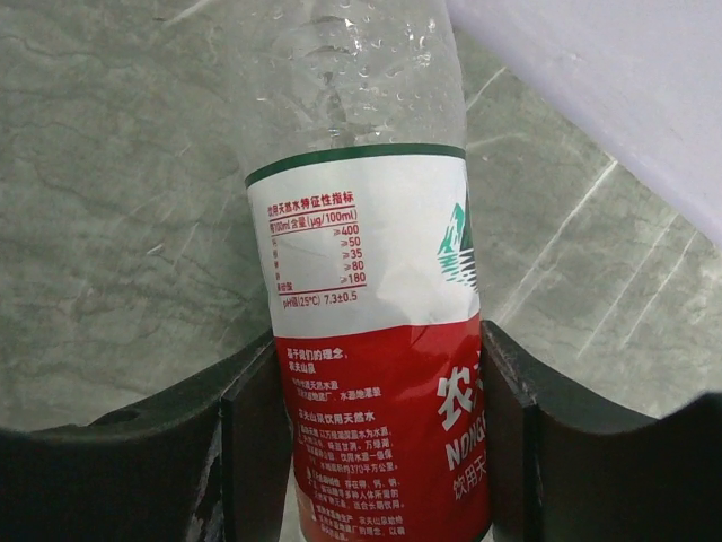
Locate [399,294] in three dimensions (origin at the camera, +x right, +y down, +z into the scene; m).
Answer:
(0.008, 0.005, 0.102)

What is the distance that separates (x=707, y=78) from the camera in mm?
228

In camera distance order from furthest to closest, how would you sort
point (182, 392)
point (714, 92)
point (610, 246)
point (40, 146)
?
point (714, 92) → point (610, 246) → point (40, 146) → point (182, 392)

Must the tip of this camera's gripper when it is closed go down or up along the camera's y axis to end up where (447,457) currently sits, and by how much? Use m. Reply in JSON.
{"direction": "down", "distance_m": 0.022}

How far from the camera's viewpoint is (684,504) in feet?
0.130

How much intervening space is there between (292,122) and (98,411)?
99 mm

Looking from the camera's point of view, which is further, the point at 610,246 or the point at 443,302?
the point at 610,246

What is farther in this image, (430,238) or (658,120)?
(658,120)

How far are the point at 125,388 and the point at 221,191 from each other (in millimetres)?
63

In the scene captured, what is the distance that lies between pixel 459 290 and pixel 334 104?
4.8 cm

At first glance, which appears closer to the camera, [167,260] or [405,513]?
[405,513]

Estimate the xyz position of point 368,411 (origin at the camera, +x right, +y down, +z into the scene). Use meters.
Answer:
(0.002, 0.029, 0.102)

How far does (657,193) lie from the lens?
0.719 feet

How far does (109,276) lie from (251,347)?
52 millimetres

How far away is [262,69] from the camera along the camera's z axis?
0.107m

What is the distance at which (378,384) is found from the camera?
0.334 ft

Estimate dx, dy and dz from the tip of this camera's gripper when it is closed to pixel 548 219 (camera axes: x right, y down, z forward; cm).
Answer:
(6.8, -3.9, 4.8)

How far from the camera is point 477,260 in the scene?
184 millimetres

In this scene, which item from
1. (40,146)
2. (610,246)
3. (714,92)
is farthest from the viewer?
(714,92)

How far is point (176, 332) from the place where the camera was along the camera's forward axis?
149 millimetres

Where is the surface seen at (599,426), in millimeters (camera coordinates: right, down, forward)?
(33, 22, 65)

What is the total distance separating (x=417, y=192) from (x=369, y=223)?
1.3 centimetres

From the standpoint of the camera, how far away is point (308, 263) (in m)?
0.104

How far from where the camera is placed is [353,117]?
0.336 ft

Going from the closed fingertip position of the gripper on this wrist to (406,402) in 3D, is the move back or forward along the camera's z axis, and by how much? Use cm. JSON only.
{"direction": "back", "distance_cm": 4.7}

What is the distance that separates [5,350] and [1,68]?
0.073 metres

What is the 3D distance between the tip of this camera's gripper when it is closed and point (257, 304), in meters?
0.043
